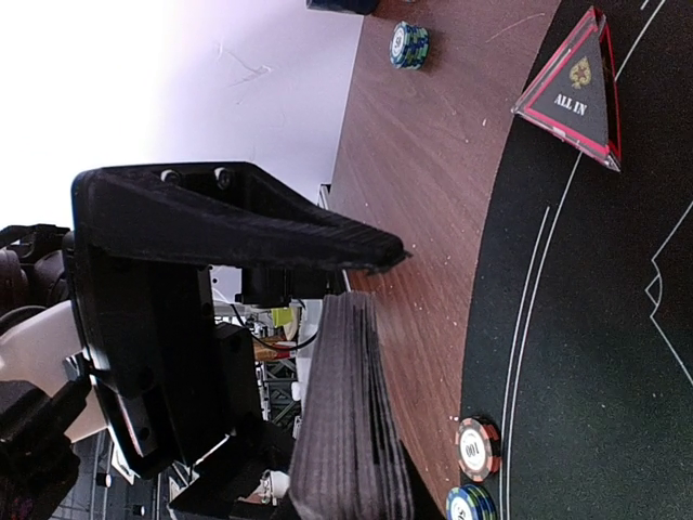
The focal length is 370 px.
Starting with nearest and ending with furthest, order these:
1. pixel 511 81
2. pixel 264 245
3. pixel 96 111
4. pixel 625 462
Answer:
pixel 264 245 → pixel 625 462 → pixel 511 81 → pixel 96 111

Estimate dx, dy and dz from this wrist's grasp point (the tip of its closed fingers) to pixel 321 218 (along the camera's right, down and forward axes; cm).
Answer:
(-1.0, -6.5, 0.4)

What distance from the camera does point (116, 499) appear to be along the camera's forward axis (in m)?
3.01

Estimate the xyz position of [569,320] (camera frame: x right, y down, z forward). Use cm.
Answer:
(9.4, 2.7, 13.8)

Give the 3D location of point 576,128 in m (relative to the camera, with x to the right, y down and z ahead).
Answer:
(0.093, -0.053, 0.127)

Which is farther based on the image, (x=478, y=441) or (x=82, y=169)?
(x=82, y=169)

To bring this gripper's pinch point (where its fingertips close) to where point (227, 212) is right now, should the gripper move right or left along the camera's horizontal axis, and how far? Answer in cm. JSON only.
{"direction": "left", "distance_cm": 3.0}

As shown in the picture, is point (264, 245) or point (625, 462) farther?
point (625, 462)

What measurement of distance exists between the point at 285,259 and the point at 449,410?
0.679ft

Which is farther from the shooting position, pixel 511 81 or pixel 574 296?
pixel 511 81

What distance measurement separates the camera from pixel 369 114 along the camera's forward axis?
42.7cm

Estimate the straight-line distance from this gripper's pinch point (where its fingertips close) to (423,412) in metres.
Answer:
0.20

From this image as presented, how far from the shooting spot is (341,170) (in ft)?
1.82

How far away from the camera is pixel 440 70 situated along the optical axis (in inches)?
10.04

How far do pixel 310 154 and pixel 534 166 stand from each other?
546 mm

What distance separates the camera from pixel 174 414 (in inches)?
4.71

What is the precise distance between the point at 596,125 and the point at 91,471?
4.91 metres

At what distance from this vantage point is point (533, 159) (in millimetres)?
161

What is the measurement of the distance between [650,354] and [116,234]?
16.9 centimetres

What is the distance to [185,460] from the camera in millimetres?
123

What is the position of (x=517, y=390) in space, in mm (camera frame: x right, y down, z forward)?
(85, 68, 167)

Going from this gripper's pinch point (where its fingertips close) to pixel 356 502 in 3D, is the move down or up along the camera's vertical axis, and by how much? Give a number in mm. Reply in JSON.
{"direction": "up", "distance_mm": 17}

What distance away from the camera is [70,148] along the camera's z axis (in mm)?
542

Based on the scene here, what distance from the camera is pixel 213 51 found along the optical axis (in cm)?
49.2

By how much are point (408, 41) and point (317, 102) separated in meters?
0.34

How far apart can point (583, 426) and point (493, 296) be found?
3.48 inches

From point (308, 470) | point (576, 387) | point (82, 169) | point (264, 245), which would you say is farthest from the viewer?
point (82, 169)
